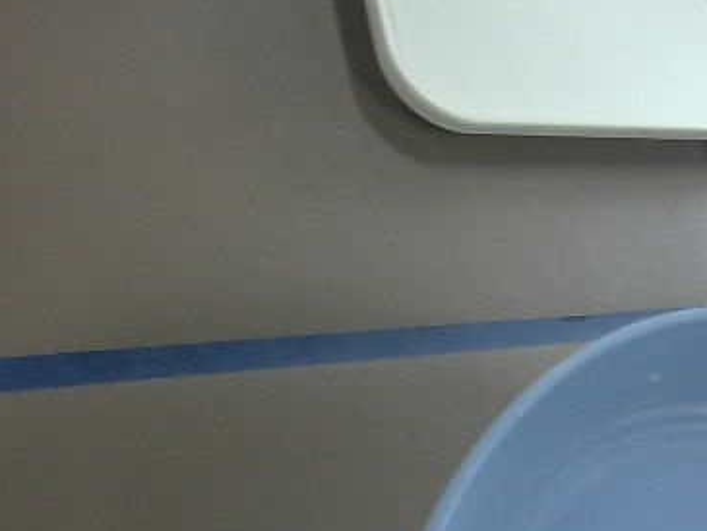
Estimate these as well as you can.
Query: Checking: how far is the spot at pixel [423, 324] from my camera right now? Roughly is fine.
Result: 27 cm
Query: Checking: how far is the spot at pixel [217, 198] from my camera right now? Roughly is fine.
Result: 26 cm
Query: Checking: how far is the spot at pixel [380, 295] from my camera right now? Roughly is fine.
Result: 27 cm
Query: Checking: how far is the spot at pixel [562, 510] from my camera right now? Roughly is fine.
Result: 20 cm
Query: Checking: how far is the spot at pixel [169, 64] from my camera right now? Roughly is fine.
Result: 27 cm
